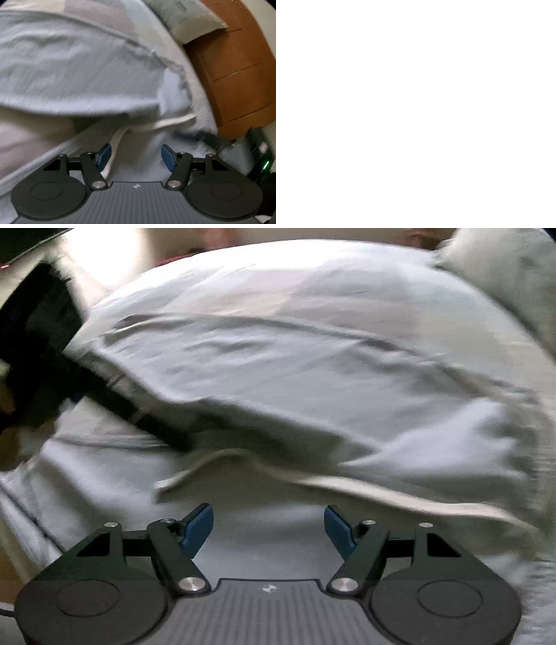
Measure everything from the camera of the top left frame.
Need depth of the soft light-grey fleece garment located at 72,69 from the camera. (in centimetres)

Approximately 17.2 cm.

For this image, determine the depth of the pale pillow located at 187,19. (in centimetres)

Approximately 52.9 cm.

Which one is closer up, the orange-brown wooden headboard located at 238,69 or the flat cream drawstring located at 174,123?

The flat cream drawstring.

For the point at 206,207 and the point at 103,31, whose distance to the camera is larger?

The point at 103,31.

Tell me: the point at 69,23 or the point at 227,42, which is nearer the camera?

The point at 69,23.

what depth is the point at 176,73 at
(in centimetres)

Approximately 43.8 cm.

